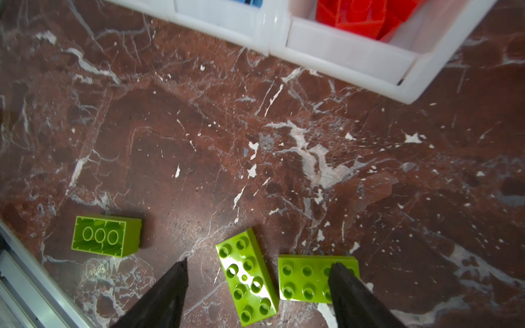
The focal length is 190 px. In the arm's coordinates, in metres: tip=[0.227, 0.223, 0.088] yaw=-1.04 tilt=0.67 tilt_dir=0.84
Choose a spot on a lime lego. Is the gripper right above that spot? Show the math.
Lime lego: pixel (246, 277)
Going straight down, the gripper lands at: (274, 238)
Offset right in the image ~ -0.022 m
Offset up in the image ~ -0.027 m
Image right, in the arm's axes = (cos(yaw), sin(yaw)) = (cos(-1.04), sin(-1.04)) = (0.506, -0.862)
Image up, in the arm's axes = (-sin(yaw), cos(yaw)) = (0.862, 0.506)
Move = offset right * image right + offset up * image up = -0.022 * (0.506, -0.862) + (-0.027) * (0.862, 0.506) = (-0.034, 0.005) m
New position = tip + move = (0.227, 0.223) + (-0.034, 0.005) = (0.193, 0.228) m
Length of the move = sqrt((-0.034)**2 + 0.005**2) = 0.034 m
Lined up (within 0.02 m)? 0.034 >= 0.02, so no
